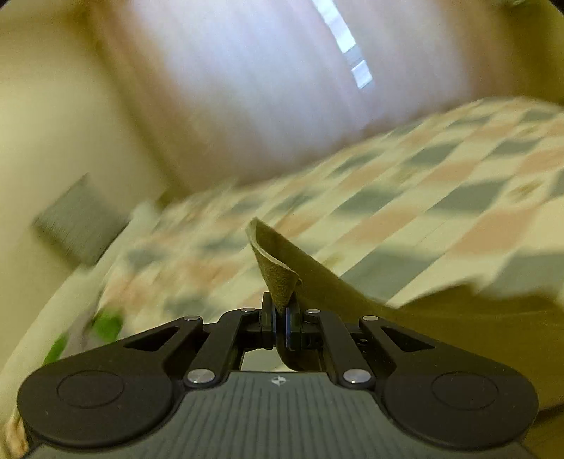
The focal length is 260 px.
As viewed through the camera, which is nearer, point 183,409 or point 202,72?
point 183,409

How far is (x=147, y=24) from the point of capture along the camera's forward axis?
1121 mm

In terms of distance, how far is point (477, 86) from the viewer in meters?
1.077

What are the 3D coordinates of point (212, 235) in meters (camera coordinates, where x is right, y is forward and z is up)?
(-0.216, 0.834, -0.012)

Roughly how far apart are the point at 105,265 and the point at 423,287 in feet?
3.887

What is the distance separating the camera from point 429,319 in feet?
1.017

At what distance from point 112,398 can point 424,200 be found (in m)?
0.609

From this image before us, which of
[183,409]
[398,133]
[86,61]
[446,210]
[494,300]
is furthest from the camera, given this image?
[86,61]

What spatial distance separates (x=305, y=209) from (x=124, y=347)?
2.310 ft

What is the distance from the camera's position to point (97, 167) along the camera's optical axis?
1.244 m

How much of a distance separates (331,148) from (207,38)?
1.030 metres

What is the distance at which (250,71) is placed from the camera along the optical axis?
4.292 feet

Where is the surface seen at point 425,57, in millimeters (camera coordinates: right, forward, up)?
(846, 1080, 1004)

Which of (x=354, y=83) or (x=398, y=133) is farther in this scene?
(x=354, y=83)

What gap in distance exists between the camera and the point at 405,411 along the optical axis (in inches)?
1.57

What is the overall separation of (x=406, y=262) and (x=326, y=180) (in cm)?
47.4

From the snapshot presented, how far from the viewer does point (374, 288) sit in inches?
16.27

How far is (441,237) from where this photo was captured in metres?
0.412

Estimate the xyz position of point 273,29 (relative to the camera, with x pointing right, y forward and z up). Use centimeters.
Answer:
(-3.2, 114.4, 112.2)

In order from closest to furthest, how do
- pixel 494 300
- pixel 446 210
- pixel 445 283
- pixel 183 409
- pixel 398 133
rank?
pixel 183 409 → pixel 494 300 → pixel 445 283 → pixel 446 210 → pixel 398 133

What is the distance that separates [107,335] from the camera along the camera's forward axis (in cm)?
53.5

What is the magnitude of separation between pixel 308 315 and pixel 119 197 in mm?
1609

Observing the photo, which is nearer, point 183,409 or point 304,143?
point 183,409
